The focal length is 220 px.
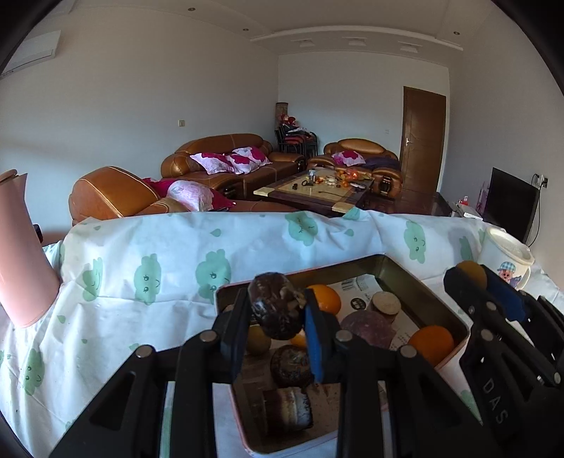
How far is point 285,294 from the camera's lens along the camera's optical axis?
101 millimetres

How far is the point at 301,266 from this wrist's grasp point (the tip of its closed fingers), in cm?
12.9

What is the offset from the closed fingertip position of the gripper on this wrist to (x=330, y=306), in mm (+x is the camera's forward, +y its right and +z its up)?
(58, 51, -26)

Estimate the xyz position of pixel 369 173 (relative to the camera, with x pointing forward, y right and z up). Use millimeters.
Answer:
(2875, 1392, 1006)

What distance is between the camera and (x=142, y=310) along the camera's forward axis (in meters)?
0.211

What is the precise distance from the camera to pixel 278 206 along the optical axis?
1.516 m

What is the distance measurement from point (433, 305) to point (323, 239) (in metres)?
0.152

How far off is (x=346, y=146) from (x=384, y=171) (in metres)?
0.994

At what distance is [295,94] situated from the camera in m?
3.752

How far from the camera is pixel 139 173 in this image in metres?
2.018

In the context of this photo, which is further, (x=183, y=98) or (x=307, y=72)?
(x=307, y=72)

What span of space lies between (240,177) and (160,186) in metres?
1.150

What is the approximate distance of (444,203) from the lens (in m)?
2.922

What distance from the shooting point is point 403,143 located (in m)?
3.285

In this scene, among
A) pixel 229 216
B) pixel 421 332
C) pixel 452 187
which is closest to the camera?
pixel 421 332

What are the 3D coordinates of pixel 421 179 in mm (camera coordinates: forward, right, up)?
(3416, 2879, 1219)

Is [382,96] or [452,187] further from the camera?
[382,96]

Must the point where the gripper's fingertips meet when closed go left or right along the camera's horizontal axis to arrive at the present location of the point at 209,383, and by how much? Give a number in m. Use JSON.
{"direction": "left", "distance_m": 0.021}

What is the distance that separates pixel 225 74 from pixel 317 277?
364.9cm

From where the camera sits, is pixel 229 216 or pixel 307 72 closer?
pixel 229 216

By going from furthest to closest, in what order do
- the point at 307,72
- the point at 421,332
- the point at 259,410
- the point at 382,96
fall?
the point at 307,72, the point at 382,96, the point at 421,332, the point at 259,410

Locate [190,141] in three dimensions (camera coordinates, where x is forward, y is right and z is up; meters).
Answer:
(2.482, -1.131, 1.318)

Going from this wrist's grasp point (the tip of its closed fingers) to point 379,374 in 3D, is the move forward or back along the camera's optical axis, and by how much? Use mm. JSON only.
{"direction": "back", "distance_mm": 69}

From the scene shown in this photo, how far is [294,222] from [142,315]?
0.220 m

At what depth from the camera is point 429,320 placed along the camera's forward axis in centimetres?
17.3

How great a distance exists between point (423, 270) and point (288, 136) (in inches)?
156.80

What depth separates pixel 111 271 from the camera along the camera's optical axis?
0.230m
